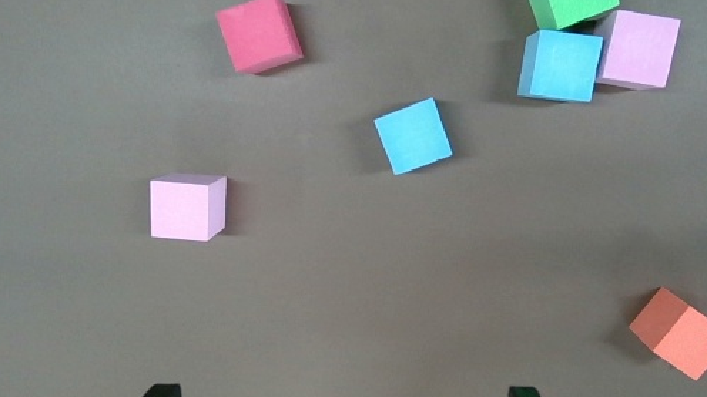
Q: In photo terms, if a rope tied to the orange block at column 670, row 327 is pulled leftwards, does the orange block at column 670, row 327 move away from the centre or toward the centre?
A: toward the centre
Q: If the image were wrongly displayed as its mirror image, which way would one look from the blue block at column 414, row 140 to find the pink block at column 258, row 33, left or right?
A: right
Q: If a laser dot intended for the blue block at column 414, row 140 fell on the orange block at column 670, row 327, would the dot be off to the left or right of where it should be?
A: right
